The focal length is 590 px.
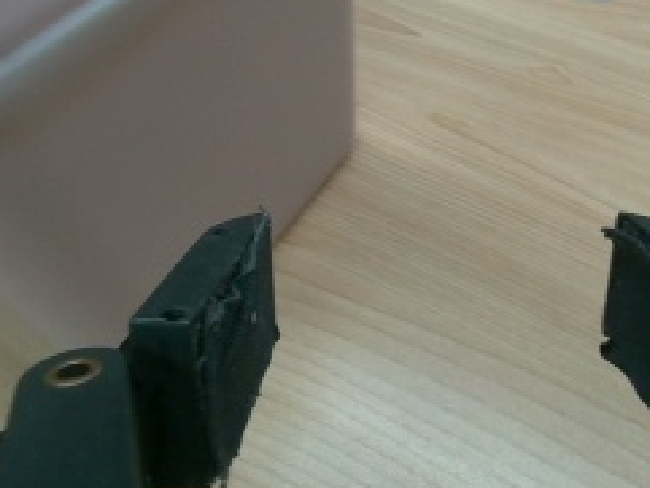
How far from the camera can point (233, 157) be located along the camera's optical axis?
18.4 centimetres

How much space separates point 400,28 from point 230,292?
26.7 centimetres

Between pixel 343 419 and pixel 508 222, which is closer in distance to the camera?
pixel 343 419

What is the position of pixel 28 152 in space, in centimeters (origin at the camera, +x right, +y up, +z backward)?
(-5.8, 1.8, -12.2)

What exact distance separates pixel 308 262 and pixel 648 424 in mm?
132

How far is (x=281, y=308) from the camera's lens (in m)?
0.220

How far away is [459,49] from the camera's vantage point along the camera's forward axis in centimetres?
29.9

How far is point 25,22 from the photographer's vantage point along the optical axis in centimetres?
11.2

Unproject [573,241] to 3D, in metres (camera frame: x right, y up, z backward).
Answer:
(0.100, 0.001, -0.226)

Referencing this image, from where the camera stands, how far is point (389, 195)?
246mm

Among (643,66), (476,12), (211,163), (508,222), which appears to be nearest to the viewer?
(211,163)

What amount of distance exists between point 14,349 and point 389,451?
137 mm

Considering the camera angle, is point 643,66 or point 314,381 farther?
point 643,66

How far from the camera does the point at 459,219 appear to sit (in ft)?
0.774

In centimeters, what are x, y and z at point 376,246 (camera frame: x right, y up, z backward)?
(2.1, -0.1, -23.2)

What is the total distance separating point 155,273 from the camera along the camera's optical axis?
0.175 m

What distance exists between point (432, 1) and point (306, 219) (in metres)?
0.168

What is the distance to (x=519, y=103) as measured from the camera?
273 mm

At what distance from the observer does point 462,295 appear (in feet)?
0.711

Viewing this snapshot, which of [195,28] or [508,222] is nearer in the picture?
[195,28]

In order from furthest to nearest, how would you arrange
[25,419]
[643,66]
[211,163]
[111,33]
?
[643,66], [211,163], [111,33], [25,419]

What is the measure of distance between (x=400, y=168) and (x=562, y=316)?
0.093 metres

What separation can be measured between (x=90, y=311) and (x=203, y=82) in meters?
0.067
